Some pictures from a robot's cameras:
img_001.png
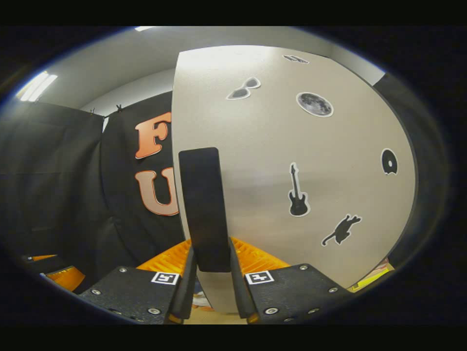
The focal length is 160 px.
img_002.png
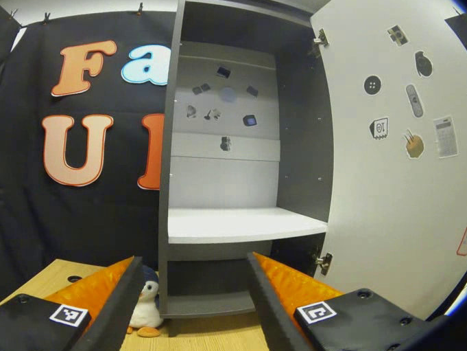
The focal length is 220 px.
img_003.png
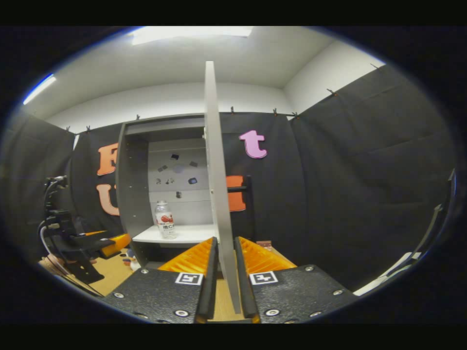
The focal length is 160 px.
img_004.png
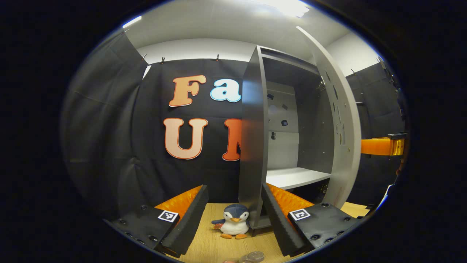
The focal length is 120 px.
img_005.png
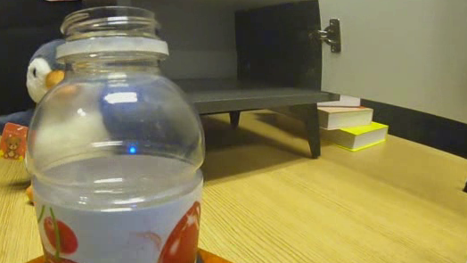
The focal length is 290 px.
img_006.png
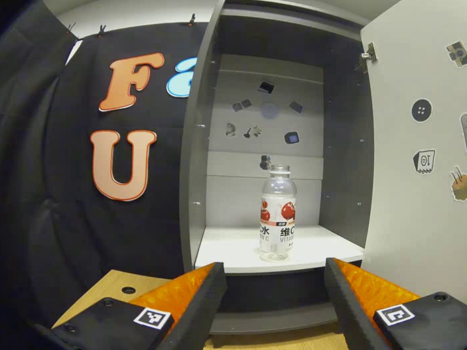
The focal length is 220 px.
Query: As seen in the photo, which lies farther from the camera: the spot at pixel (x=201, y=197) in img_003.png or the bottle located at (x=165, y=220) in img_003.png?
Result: The spot at pixel (x=201, y=197) in img_003.png.
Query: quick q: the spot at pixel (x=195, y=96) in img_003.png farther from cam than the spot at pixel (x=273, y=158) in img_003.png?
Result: Yes.
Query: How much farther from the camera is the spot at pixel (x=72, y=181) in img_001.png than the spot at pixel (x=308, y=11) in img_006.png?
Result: 0.282 meters.
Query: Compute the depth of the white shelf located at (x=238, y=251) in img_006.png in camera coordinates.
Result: ~0.408 meters.
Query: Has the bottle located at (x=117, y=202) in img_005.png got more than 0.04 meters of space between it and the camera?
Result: Yes.
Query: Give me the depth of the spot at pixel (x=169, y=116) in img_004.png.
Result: ~0.725 meters.
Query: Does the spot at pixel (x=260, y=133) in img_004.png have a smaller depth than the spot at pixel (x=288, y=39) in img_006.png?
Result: Yes.
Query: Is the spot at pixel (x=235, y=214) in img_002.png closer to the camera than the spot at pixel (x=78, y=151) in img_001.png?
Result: Yes.
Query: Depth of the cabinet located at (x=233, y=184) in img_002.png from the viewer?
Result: ~0.665 meters.
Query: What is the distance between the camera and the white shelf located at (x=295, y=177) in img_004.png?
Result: ~0.406 meters.
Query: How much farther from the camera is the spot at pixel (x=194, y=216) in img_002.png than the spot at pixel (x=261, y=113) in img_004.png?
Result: 0.175 meters.
